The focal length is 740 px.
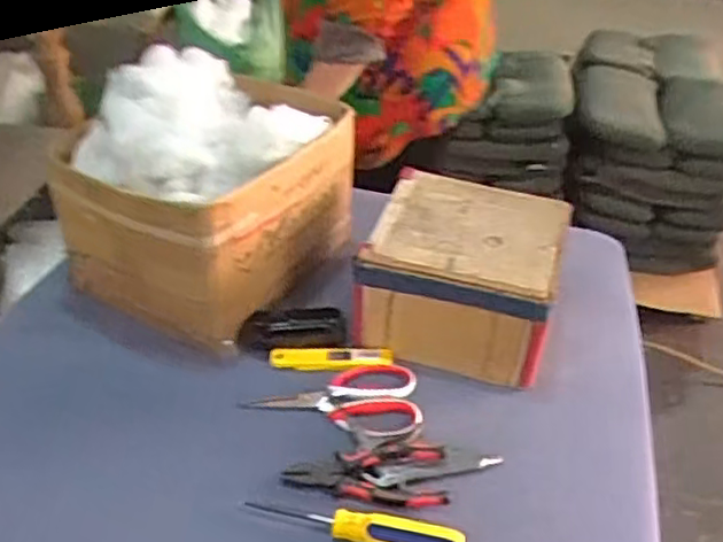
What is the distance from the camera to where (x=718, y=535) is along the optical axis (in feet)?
5.076

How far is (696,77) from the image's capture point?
2286 millimetres

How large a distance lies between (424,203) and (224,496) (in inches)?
15.94

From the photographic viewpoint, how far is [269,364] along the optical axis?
2.723 ft

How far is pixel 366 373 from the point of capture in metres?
0.814

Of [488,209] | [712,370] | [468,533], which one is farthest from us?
[712,370]

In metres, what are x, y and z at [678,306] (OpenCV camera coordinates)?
(0.865, 0.095, 2.008)

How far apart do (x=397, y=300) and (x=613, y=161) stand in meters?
1.422

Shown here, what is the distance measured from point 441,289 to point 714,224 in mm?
1433

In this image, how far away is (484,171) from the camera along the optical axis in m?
2.004

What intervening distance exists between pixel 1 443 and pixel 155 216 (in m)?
0.260

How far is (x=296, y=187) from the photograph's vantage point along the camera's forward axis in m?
0.850

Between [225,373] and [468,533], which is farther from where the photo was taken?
[225,373]

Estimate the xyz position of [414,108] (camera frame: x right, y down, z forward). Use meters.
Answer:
(0.085, -0.259, 1.176)

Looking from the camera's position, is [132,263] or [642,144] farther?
[642,144]

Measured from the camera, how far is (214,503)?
66.9cm

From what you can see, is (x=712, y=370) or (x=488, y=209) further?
(x=712, y=370)

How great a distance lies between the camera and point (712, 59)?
2398 millimetres

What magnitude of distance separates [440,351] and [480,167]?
4.062 feet

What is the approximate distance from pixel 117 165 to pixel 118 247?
9.4cm

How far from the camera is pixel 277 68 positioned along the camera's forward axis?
226.4 centimetres

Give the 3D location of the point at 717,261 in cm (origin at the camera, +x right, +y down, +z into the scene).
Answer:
(98.7, -2.7, 204.1)

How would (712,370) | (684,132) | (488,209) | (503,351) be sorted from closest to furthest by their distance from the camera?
1. (503,351)
2. (488,209)
3. (712,370)
4. (684,132)
